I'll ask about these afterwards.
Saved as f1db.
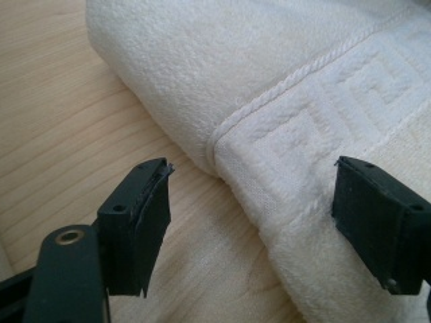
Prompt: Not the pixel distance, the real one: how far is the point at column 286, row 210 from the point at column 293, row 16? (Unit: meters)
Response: Best guess: 0.098 meters.

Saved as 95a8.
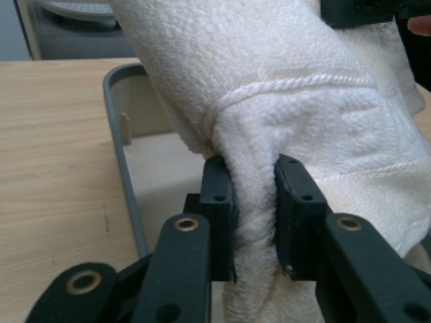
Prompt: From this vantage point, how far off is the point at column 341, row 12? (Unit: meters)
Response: Looks like 0.164 meters.

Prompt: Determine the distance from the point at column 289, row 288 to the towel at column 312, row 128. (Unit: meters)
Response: ~0.058 meters

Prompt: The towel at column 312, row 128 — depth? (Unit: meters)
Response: Around 0.111 meters.

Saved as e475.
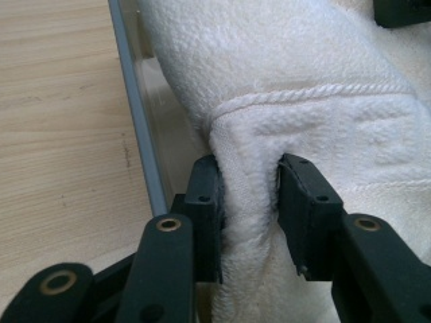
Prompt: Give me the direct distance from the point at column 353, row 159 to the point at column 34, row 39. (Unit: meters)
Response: The distance is about 0.279 meters.

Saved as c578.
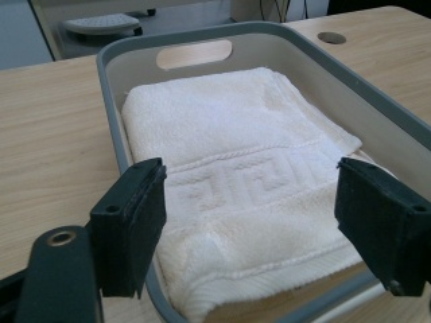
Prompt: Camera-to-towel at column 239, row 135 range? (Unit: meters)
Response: The towel at column 239, row 135 sits about 0.225 meters away.

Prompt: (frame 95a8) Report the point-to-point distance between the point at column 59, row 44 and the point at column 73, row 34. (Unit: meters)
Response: They're about 0.140 meters apart.

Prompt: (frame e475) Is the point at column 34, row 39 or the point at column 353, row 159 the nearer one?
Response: The closer one is the point at column 353, row 159.

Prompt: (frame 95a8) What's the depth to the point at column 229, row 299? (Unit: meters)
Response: About 0.091 meters from the camera.

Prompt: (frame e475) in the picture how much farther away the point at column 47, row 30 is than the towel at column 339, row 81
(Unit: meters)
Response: Roughly 0.152 meters.

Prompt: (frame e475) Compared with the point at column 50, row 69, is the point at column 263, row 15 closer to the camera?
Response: yes

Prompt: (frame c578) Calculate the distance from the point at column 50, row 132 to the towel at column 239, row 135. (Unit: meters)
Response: I get 0.214 meters.

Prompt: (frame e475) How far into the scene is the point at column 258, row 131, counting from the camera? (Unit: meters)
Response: 0.100 meters.

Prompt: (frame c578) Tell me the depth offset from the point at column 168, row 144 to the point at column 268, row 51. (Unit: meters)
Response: I'd say 0.109 meters.

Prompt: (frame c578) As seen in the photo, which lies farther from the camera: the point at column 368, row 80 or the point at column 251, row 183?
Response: My answer is the point at column 368, row 80.

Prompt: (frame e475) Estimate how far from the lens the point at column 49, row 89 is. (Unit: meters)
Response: That's 0.230 meters.

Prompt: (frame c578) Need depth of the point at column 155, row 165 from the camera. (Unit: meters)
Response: Approximately 0.096 meters.

